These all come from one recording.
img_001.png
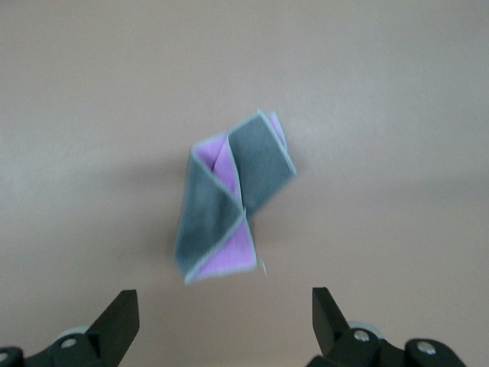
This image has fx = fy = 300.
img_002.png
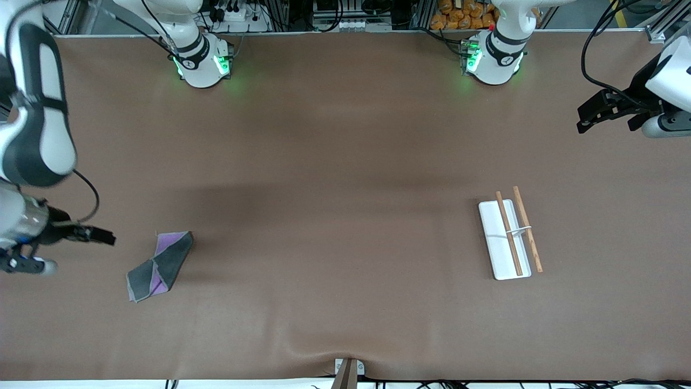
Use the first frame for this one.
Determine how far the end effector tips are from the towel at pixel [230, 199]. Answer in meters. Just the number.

0.231

